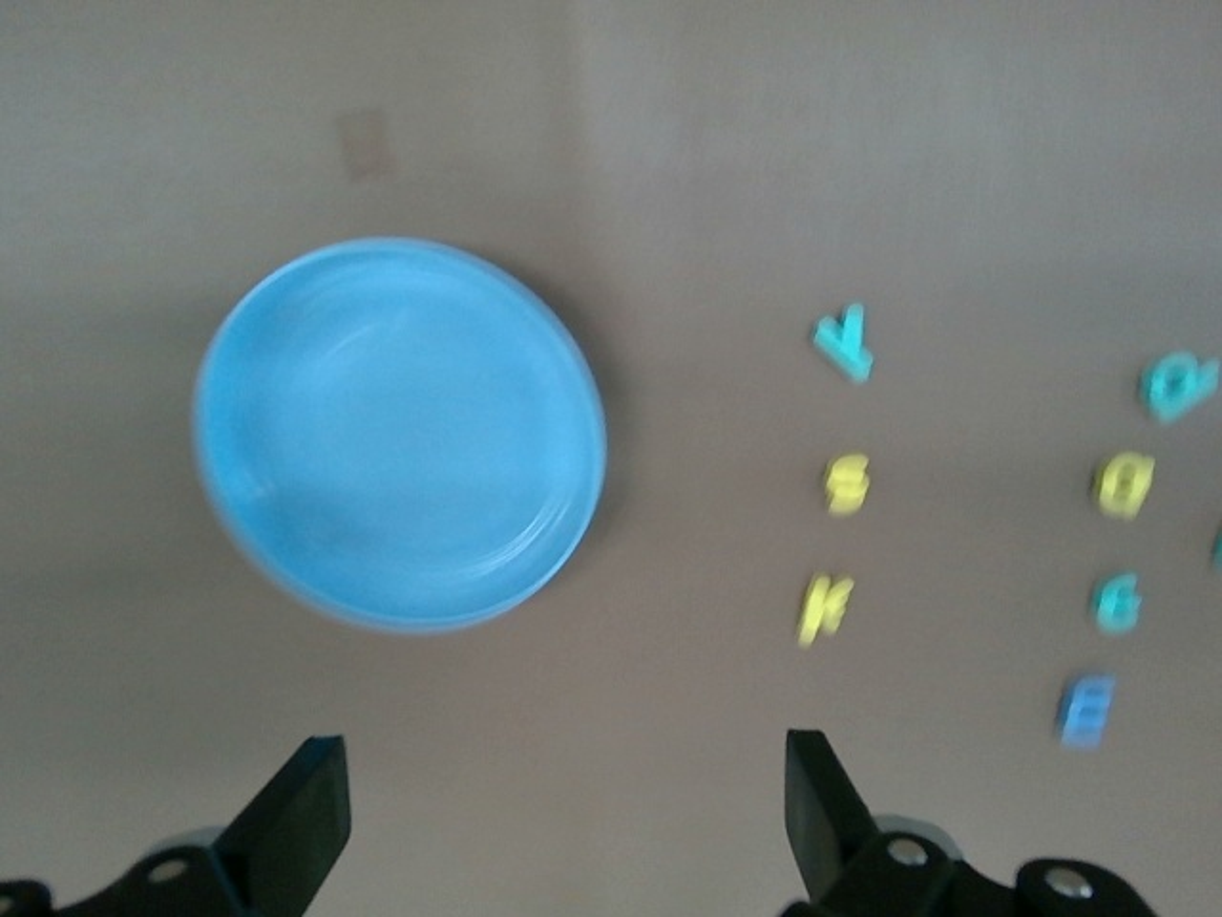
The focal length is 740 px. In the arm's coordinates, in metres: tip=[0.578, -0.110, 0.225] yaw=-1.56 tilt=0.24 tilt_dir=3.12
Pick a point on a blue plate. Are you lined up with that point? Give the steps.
Blue plate: pixel (401, 434)
Spot straight below the gripper: (598, 452)
Error right in the picture ≈ -0.100 m
Error up in the picture ≈ 0.007 m
Picture right, in the arm's axes = (cos(yaw), sin(yaw)) = (cos(-1.56), sin(-1.56)) = (0.011, -1.000)
Picture up, in the arm's axes = (-sin(yaw), cos(yaw)) = (1.000, 0.011)
Move = error right * picture right + error up * picture up = -0.100 * (0.011, -1.000) + 0.007 * (1.000, 0.011) = (0.006, 0.100) m
Goal = tip + move = (0.578, -0.110) + (0.006, 0.100) = (0.584, -0.010) m
Length of the move = sqrt(0.006^2 + 0.100^2) = 0.100 m
Lined up (within 0.02 m)? 0.100 >= 0.02, so no
